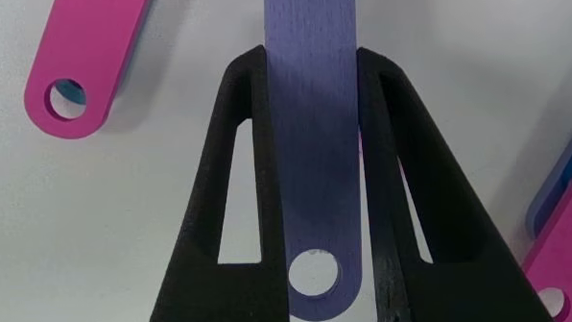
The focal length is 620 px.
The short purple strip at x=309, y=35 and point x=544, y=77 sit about 0.071 m from each other.
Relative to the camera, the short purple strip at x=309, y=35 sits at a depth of 0.119 m.
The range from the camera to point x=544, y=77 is 0.156 m.
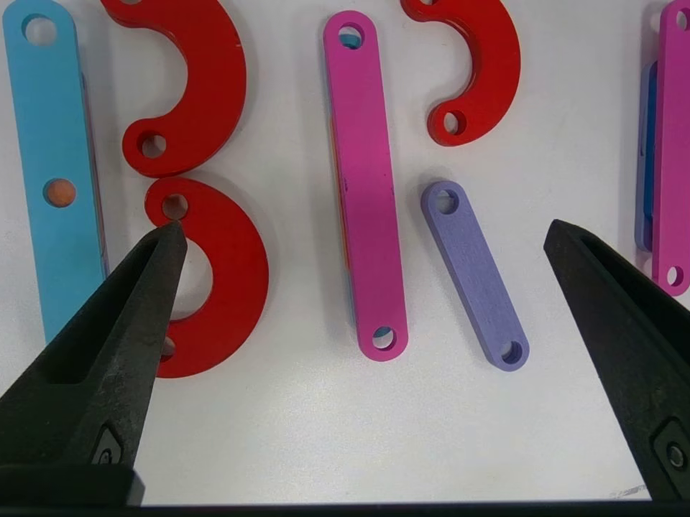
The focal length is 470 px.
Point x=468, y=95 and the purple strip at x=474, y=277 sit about 0.073 m from each other.
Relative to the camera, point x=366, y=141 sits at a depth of 0.176 m.
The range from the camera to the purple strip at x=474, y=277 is 0.193 m.
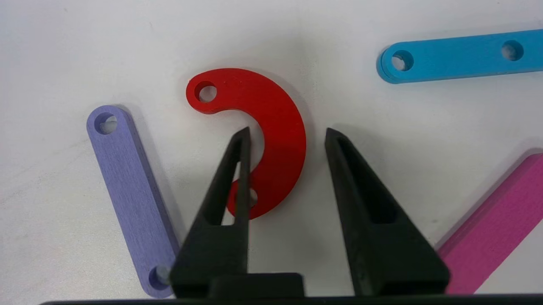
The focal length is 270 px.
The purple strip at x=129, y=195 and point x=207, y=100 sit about 0.055 m from each other.
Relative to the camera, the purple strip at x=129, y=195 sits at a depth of 0.118 m.
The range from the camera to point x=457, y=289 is 0.114 m.
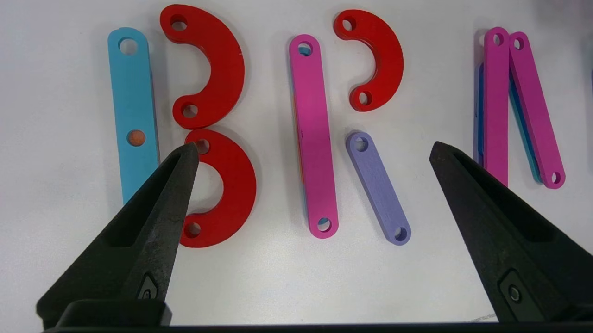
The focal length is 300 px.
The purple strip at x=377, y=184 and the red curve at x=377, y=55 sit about 0.090 m from each other.
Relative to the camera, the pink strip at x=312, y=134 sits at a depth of 0.195 m.
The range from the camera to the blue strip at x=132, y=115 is 0.165 m.
